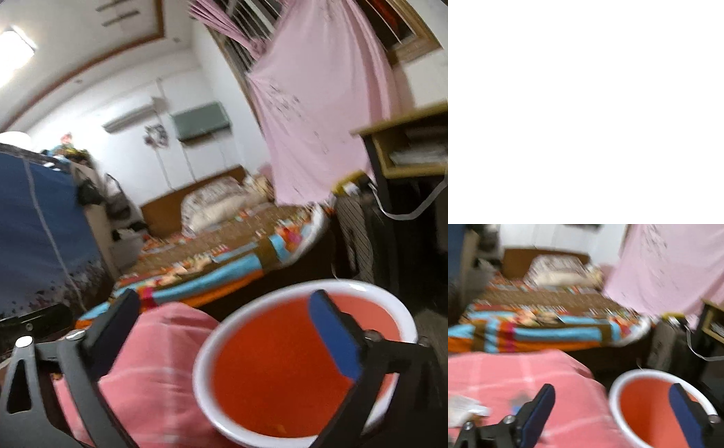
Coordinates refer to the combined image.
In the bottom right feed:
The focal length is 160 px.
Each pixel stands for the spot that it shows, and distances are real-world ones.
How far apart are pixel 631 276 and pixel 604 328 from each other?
105.1 cm

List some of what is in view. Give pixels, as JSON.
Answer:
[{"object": "orange bin", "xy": [655, 428]}]

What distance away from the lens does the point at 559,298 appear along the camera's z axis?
1.440 metres

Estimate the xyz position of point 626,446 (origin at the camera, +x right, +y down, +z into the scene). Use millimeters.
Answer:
(53, 157, 182)

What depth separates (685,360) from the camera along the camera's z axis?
71.4 centimetres

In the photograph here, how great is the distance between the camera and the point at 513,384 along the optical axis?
0.244 m

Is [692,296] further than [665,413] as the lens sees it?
Yes

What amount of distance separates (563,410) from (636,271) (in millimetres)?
1613

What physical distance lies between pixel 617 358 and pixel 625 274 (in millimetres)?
1170

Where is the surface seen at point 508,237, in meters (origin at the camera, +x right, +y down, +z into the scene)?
(-1.264, -1.511, 1.932)

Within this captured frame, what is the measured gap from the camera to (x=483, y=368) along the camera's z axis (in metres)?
0.266

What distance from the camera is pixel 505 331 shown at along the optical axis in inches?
23.69

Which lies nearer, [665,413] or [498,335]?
[665,413]

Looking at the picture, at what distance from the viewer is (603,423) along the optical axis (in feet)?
0.689

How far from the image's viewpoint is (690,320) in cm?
89.4

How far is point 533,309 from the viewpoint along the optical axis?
102.8cm

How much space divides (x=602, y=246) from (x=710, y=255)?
1788 mm
